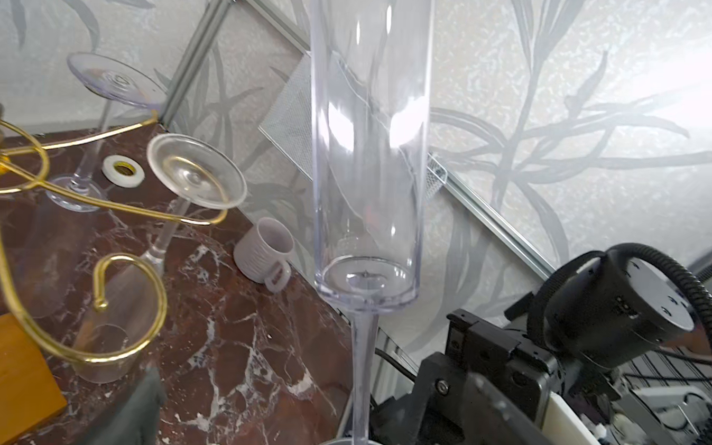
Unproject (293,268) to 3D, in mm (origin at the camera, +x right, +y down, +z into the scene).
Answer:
(-149, 98, 821)

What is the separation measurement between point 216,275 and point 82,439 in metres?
0.614

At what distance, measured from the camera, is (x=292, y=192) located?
862 mm

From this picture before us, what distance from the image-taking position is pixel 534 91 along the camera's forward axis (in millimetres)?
683

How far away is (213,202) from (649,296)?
0.910ft

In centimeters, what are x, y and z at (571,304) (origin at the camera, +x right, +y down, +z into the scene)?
(14.9, 5.3, 27.9)

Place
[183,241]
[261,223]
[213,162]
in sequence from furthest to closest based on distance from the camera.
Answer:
[261,223], [183,241], [213,162]

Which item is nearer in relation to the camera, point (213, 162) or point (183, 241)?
point (213, 162)

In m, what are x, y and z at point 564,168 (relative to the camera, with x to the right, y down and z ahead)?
(0.380, -0.098, 0.711)

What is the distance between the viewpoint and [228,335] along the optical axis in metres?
0.579

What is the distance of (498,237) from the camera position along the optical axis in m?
0.759

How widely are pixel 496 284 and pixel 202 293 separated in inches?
23.42

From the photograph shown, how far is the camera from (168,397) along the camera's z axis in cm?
45.6

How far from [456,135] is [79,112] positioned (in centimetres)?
77.0

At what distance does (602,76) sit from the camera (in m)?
0.655

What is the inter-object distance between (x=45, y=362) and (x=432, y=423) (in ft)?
1.344

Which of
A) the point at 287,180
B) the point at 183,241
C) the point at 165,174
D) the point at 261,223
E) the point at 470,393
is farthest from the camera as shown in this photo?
the point at 287,180

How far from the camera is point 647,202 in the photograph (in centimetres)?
69.9

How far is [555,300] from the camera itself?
0.948 ft

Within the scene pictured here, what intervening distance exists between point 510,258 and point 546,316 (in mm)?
523

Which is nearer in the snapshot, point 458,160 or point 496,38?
point 496,38

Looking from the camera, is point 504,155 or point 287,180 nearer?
point 504,155

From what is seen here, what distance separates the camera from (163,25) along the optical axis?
0.673 metres
